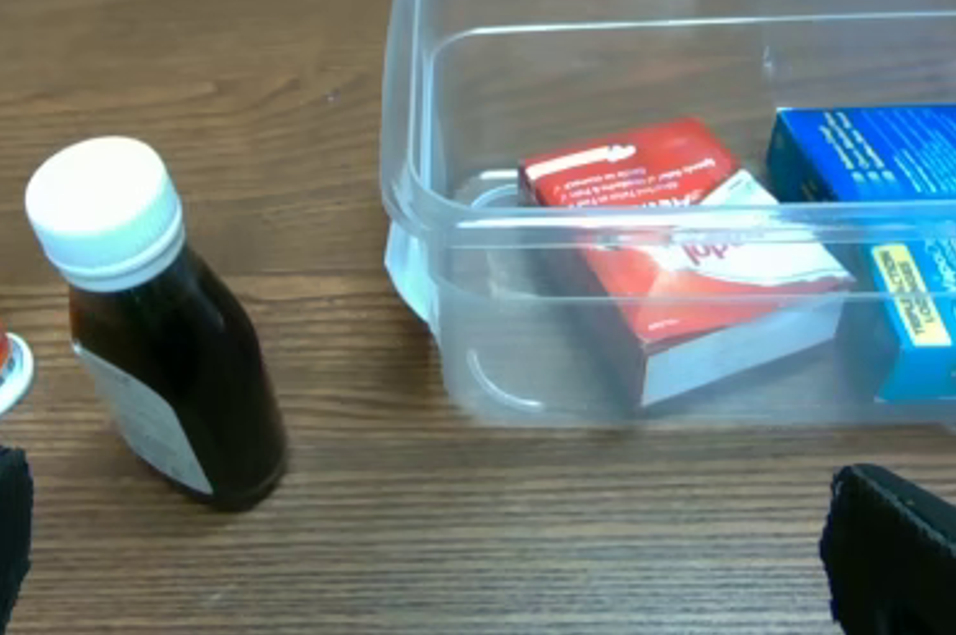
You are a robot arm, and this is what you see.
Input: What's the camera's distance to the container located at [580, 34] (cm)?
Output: Depth: 28.5 centimetres.
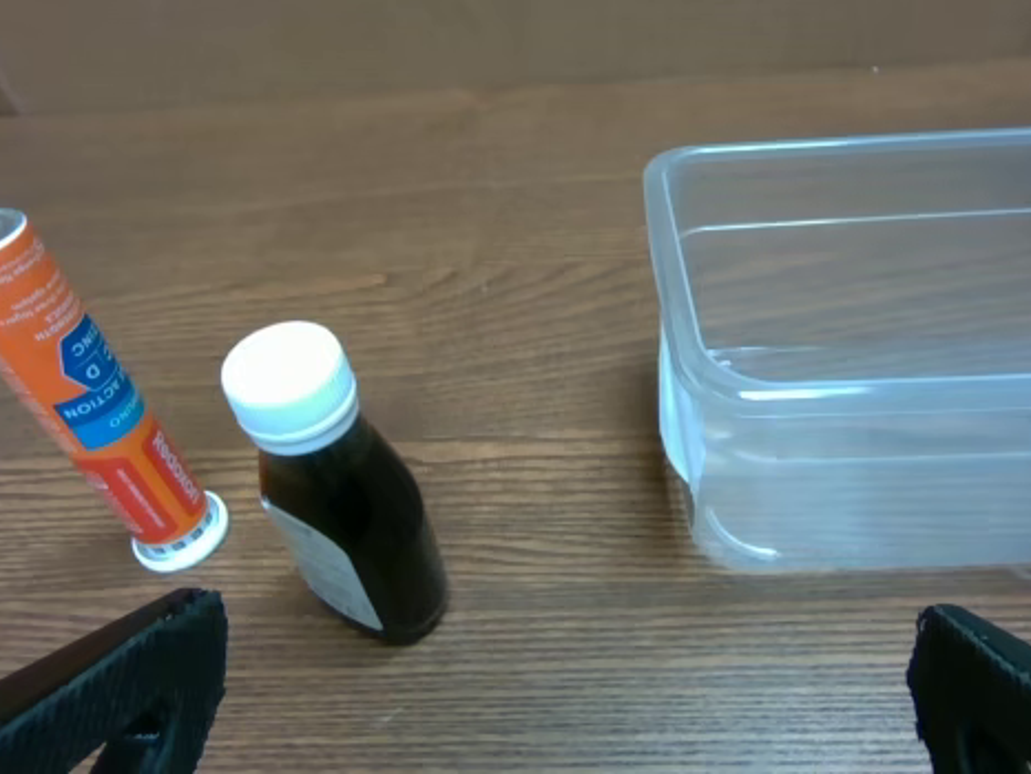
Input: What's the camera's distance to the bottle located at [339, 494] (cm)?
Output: Depth: 19.0 centimetres.
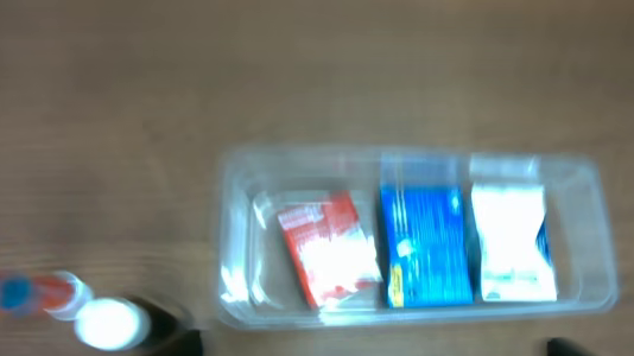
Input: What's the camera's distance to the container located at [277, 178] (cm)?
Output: Depth: 39.1 centimetres.
